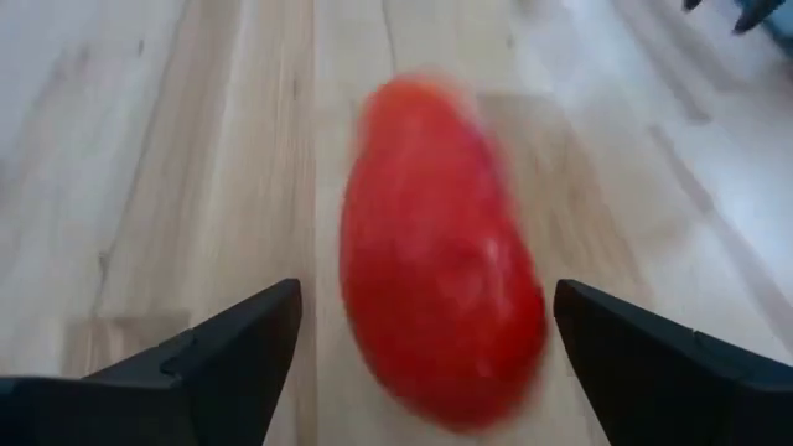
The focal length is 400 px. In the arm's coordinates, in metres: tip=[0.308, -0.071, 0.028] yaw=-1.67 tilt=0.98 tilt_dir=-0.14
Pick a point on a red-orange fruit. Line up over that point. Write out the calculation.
Red-orange fruit: at (440, 248)
Going straight down, the gripper lands at: (436, 297)
Error right in the picture: about 0.001 m
Error up in the picture: about 0.010 m
Picture right, in the arm's axes = (cos(yaw), sin(yaw)) = (cos(-1.67), sin(-1.67)) = (-0.099, -0.995)
Picture up, in the arm's axes = (-sin(yaw), cos(yaw)) = (0.995, -0.099)
Move = error right * picture right + error up * picture up = 0.001 * (-0.099, -0.995) + 0.010 * (0.995, -0.099) = (0.010, -0.002) m
Goal = tip + move = (0.308, -0.071) + (0.010, -0.002) = (0.318, -0.073) m
Distance to move = sqrt(0.010^2 + (-0.002)^2) = 0.010 m
Lined up before moving (within 0.02 m)? 0.010 < 0.02, so yes
